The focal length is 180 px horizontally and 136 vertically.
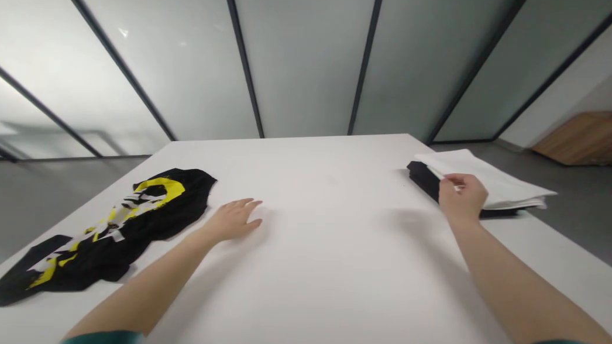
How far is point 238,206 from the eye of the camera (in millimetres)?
392

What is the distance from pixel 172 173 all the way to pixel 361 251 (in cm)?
67.5

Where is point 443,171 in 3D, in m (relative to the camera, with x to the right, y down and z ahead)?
(0.397, -0.001, 0.542)

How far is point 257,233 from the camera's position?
0.395 metres

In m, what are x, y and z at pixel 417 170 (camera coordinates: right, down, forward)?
(0.356, -0.005, 0.597)

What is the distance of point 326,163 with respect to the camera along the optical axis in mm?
661

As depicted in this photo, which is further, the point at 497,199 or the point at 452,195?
the point at 497,199

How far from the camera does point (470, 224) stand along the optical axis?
12.38 inches

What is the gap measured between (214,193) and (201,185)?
2.95 inches

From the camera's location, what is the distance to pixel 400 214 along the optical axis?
0.462 m

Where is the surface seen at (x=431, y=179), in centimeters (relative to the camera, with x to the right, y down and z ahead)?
(37.0, 3.3, 54.8)

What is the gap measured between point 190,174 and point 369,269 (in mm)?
650

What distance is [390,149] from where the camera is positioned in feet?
2.504

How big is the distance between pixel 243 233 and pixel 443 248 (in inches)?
16.49

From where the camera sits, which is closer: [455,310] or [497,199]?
[455,310]

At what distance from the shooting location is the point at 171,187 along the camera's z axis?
56.7 centimetres

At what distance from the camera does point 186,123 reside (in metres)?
2.002

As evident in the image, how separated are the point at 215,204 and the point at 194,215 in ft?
0.208

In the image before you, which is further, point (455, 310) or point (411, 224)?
point (411, 224)

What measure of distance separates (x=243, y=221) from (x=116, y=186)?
1.812 ft

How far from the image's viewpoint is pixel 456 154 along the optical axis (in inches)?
23.96
